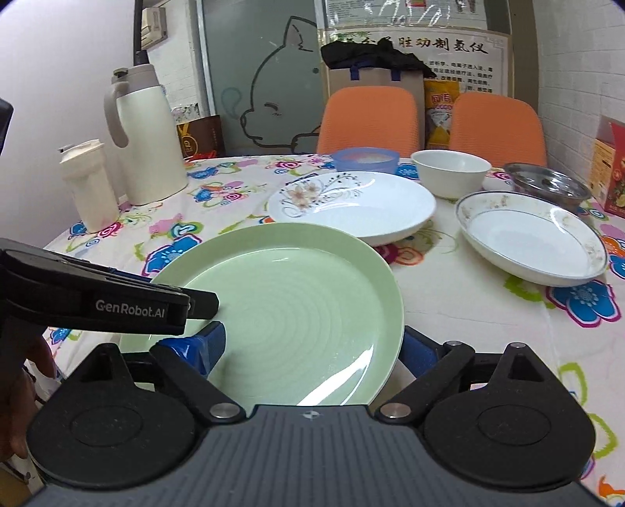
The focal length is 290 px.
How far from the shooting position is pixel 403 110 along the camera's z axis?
2.758 ft

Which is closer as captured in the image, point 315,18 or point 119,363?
point 119,363

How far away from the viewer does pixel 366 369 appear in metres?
0.125

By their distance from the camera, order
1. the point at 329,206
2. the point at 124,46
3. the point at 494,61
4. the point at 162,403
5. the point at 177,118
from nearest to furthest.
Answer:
the point at 162,403 < the point at 329,206 < the point at 124,46 < the point at 494,61 < the point at 177,118

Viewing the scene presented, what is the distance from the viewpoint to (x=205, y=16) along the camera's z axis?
1287 mm

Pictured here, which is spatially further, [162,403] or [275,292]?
[275,292]

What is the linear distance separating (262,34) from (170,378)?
178.9 centimetres

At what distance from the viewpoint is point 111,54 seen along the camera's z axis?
49.2 centimetres

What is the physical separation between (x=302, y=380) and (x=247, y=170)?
50.2cm

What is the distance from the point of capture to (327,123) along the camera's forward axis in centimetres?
97.1

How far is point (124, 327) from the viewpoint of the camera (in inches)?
3.47

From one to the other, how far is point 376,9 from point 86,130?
1.324m

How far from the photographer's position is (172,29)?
4.554 feet

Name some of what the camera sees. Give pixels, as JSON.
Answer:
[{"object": "metal bowl", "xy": [547, 187]}]

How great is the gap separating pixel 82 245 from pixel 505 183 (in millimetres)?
703

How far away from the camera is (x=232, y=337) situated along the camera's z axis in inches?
6.03

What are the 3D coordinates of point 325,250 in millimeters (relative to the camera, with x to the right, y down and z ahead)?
(8, -4, 195)

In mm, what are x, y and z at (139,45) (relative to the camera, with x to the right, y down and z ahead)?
(-487, -589, 544)
